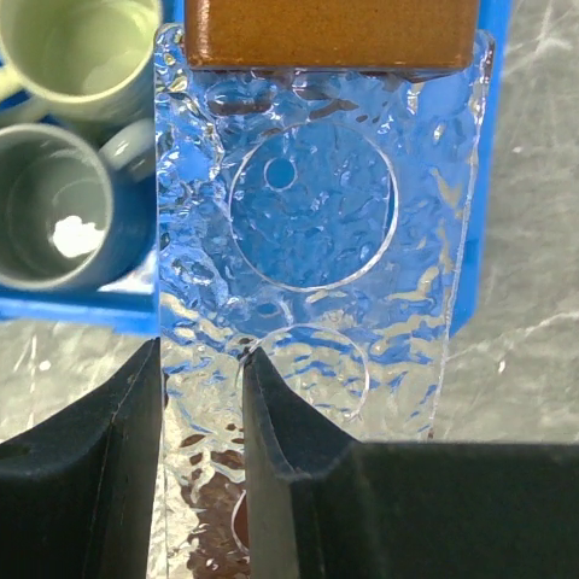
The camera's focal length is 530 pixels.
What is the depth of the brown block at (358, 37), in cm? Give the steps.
True span ≈ 5.9 cm
Endpoints: (186, 37), (473, 37)
Apparent span = 473 - 186 = 287 px
Depth = focal length * true span / apparent span = 530 * 5.9 / 287 = 10.9 cm
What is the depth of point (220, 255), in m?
0.128
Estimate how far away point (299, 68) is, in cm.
10.9
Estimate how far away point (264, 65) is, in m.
0.107
